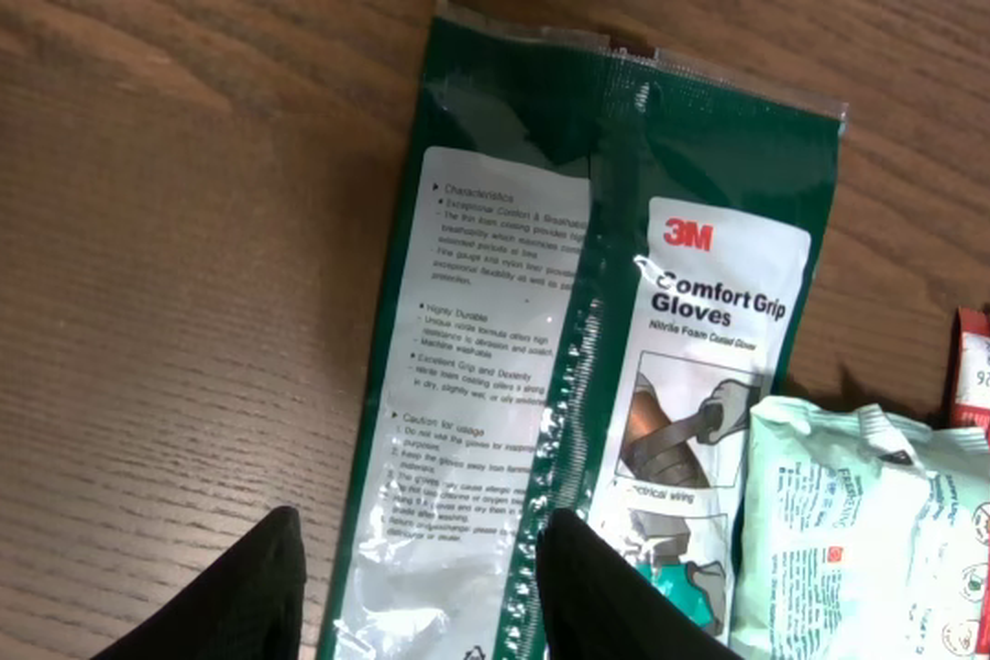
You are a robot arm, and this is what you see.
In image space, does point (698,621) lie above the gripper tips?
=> no
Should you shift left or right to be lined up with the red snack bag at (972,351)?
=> right
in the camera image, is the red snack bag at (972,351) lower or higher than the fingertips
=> higher
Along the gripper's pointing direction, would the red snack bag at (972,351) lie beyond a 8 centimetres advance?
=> yes
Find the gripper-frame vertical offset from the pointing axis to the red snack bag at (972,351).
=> 2.3 centimetres down
